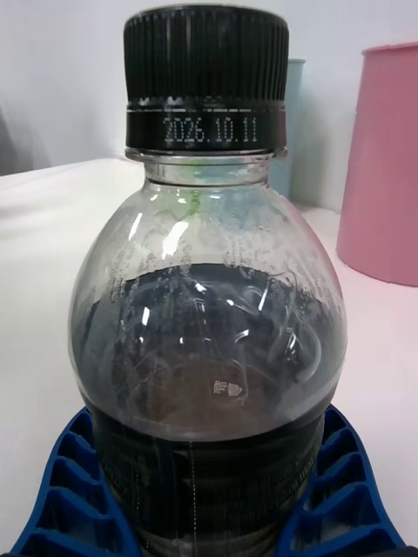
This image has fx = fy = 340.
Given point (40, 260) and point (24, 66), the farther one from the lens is point (24, 66).
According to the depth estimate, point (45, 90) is 119.2 centimetres from the camera.
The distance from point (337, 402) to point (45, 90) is 138.4 centimetres.
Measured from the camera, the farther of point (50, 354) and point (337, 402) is point (50, 354).
